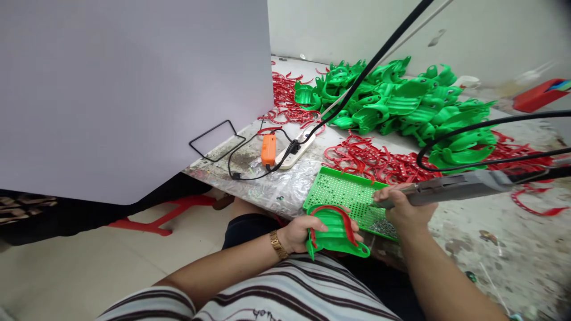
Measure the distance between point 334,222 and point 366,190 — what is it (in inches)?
6.42

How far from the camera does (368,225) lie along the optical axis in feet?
0.999

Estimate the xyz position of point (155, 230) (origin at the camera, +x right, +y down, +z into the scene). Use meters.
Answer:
(-0.768, 0.538, 0.829)

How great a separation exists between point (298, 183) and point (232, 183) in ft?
0.588

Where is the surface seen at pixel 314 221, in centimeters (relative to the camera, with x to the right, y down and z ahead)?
(4.7, 12.1, 21.6)

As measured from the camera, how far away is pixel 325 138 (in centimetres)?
49.0

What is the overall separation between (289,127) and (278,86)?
307 mm

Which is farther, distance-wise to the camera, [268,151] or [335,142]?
[335,142]

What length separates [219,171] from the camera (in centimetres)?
40.4

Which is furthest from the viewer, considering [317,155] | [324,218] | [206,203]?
[206,203]

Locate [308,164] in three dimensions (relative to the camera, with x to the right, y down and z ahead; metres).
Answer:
(0.073, 0.011, 0.416)

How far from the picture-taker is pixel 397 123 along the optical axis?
490 millimetres

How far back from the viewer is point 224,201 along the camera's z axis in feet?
3.325

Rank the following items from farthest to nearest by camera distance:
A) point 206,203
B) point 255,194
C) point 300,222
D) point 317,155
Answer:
point 206,203 > point 317,155 > point 255,194 > point 300,222

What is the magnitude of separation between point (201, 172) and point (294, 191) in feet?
0.903

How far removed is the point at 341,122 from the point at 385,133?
6.44 inches

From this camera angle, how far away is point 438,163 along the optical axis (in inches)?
16.43

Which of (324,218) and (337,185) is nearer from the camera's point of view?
(324,218)

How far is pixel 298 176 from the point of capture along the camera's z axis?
0.390 m

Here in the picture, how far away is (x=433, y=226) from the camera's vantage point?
0.321m

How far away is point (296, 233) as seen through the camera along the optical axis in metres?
0.224

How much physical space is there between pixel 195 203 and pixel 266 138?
0.951 metres

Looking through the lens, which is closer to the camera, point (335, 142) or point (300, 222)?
point (300, 222)
